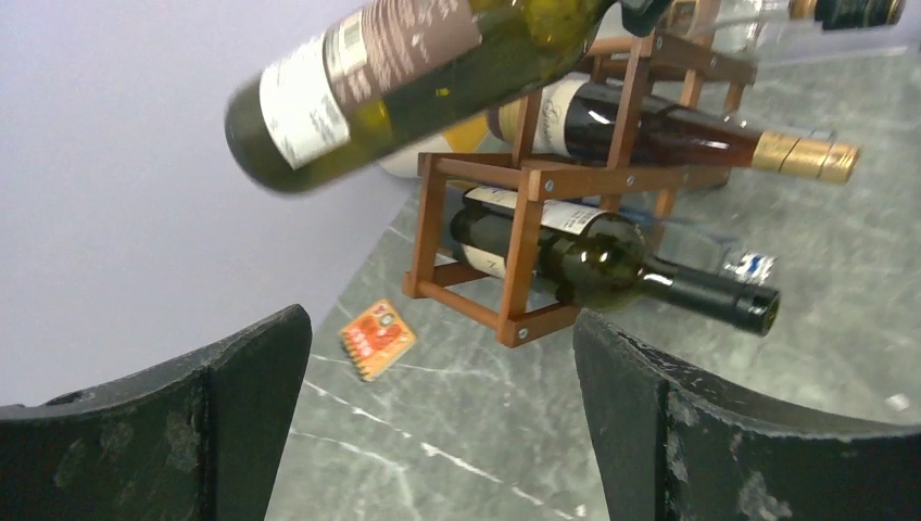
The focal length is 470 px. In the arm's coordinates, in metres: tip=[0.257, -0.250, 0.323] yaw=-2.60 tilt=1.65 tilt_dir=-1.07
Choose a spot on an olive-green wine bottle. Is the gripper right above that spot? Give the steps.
Olive-green wine bottle: at (420, 60)
Where the gripper would land: below the picture
Offset right in the picture ≈ 0.003 m
Offset up in the picture ≈ 0.125 m
Picture right, in the arm's axes = (cos(yaw), sin(yaw)) = (cos(-2.60), sin(-2.60)) = (-0.857, -0.516)
Picture up, in the arm's axes = (-sin(yaw), cos(yaw)) = (0.516, -0.857)
Move = offset right * picture right + offset up * picture up = 0.003 * (-0.857, -0.516) + 0.125 * (0.516, -0.857) = (0.062, -0.109) m
Target = tip + move = (0.257, -0.250) + (0.062, -0.109) = (0.319, -0.359) m
Distance to move = sqrt(0.062^2 + (-0.109)^2) = 0.125 m
Lined up (within 0.02 m)? 0.125 >= 0.02, so no
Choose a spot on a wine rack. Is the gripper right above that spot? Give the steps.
Wine rack: at (666, 59)
Where the gripper would land: below the picture
Offset right in the picture ≈ 0.132 m
Offset up in the picture ≈ 0.278 m
Picture right, in the arm's axes = (cos(yaw), sin(yaw)) = (cos(-2.60), sin(-2.60)) = (-0.857, -0.516)
Picture up, in the arm's axes = (-sin(yaw), cos(yaw)) = (0.516, -0.857)
Move = offset right * picture right + offset up * picture up = 0.132 * (-0.857, -0.516) + 0.278 * (0.516, -0.857) = (0.030, -0.306) m
Target = tip + move = (0.257, -0.250) + (0.030, -0.306) = (0.287, -0.556) m
Distance to move = sqrt(0.030^2 + (-0.306)^2) = 0.307 m
Lined up (within 0.02 m)? 0.307 >= 0.02, so no
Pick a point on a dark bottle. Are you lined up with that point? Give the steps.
Dark bottle: at (685, 136)
Where the gripper would land: below the picture
Offset right in the picture ≈ 0.129 m
Offset up in the picture ≈ 0.256 m
Picture right, in the arm's axes = (cos(yaw), sin(yaw)) = (cos(-2.60), sin(-2.60)) = (-0.857, -0.516)
Picture up, in the arm's axes = (-sin(yaw), cos(yaw)) = (0.516, -0.857)
Move = offset right * picture right + offset up * picture up = 0.129 * (-0.857, -0.516) + 0.256 * (0.516, -0.857) = (0.022, -0.286) m
Target = tip + move = (0.257, -0.250) + (0.022, -0.286) = (0.279, -0.536) m
Distance to move = sqrt(0.022^2 + (-0.286)^2) = 0.287 m
Lined up (within 0.02 m)? 0.287 >= 0.02, so no
